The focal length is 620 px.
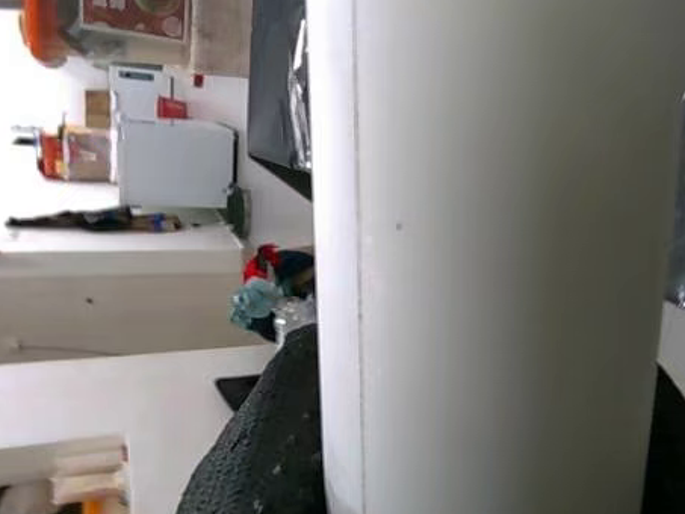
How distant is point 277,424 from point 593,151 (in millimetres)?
42

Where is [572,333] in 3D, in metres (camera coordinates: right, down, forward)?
(0.021, 0.007, 0.053)

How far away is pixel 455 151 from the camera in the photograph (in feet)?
0.175

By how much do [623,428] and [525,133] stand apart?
0.029 meters

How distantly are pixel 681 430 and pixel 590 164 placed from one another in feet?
0.105

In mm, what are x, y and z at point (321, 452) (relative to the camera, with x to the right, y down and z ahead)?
(-2, 20, 64)

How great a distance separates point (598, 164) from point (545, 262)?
10 millimetres

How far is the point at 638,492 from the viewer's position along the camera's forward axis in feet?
0.188

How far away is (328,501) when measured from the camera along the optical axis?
0.060 meters

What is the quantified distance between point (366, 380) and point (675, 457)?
3.3cm

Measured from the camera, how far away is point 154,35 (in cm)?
123.6

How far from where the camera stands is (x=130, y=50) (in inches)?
48.90

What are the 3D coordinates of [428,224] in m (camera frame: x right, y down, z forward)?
(0.008, -0.003, 0.054)

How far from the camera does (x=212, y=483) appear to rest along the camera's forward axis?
0.062m

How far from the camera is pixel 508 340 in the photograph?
5.3cm

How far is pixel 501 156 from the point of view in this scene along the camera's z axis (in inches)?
2.08

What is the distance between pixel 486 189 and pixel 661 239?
0.019m

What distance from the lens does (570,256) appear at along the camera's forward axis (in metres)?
0.053
